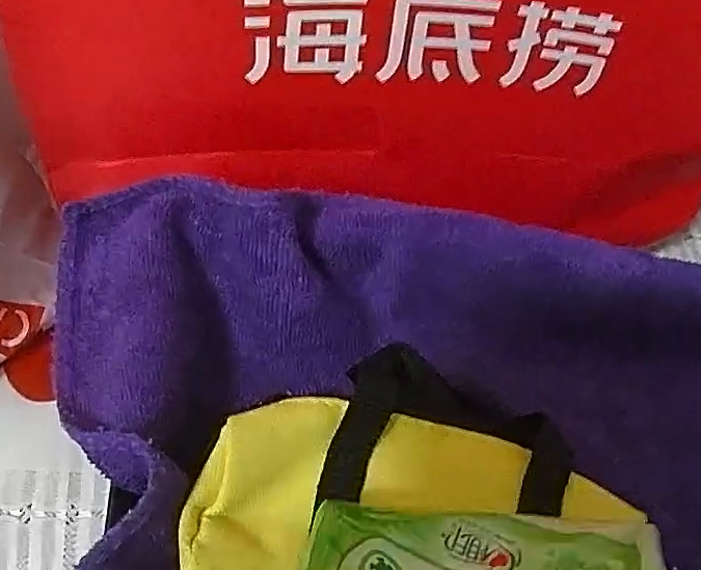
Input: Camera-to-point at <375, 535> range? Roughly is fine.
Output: approximately 11 cm
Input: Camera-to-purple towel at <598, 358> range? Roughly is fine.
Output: approximately 19 cm
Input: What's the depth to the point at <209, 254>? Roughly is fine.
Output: approximately 17 cm
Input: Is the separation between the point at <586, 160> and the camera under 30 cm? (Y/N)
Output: Y
